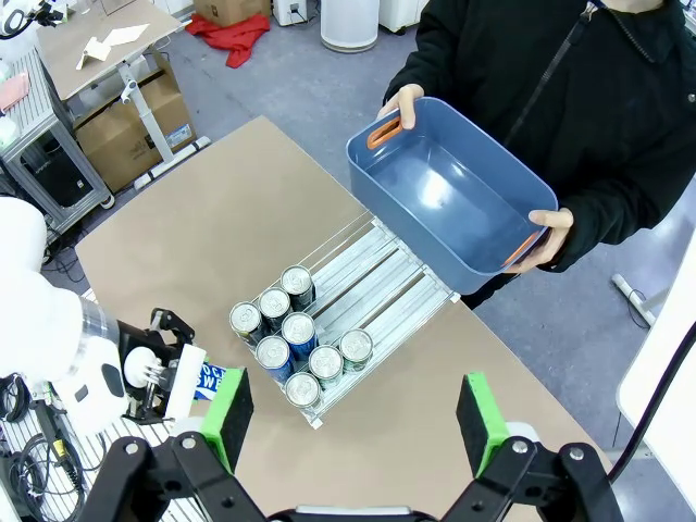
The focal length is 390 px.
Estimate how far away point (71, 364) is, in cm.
27.2
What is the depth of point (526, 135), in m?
0.581
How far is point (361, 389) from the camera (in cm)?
68.9
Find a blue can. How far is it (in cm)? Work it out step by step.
Position in the image: (298, 331)
Endpoints: (286, 339), (315, 332)
Size in pixels = √((315 - 286)² + (339 - 332)²) = 30 px
Physical size ≈ 4.5 cm
Distance from the camera = focal length · physical size / size in pixels = 390 · 4.5 / 30 = 58.5 cm
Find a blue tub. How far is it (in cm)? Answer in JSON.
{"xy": [440, 182], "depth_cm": 63.8}
